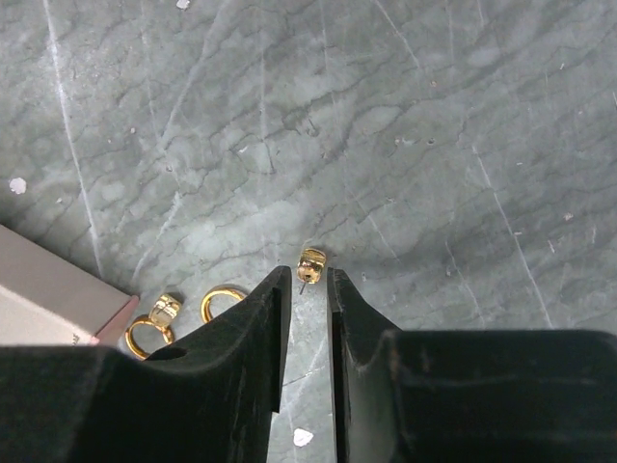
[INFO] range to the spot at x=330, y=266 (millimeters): 162
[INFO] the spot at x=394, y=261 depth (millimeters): 158
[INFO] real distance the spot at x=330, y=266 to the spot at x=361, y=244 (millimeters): 15
